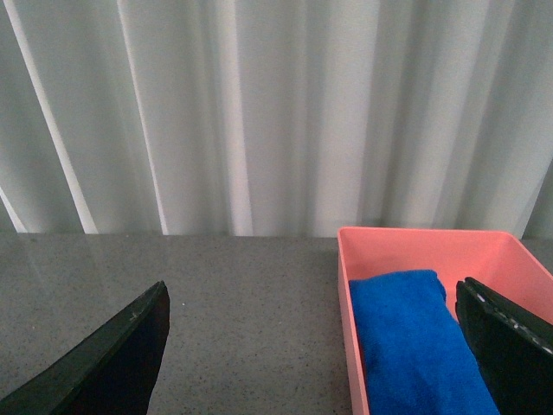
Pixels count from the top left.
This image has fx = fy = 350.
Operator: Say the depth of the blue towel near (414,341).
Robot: Approx. 34.6 cm
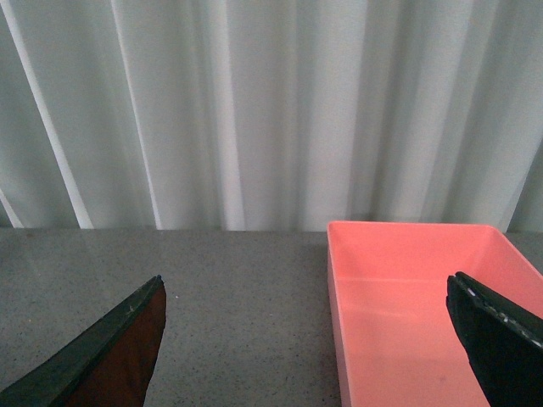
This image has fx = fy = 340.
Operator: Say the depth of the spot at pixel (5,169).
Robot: Approx. 62.1 cm
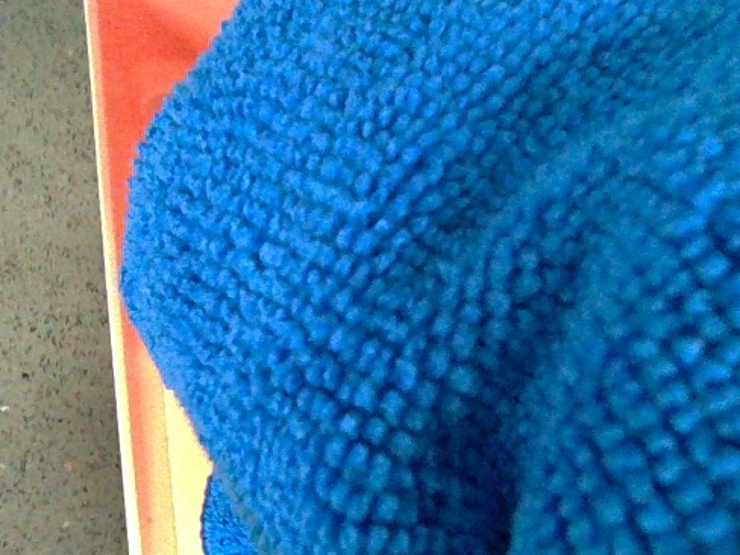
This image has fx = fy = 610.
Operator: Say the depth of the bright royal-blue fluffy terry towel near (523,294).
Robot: Approx. 6.0 cm
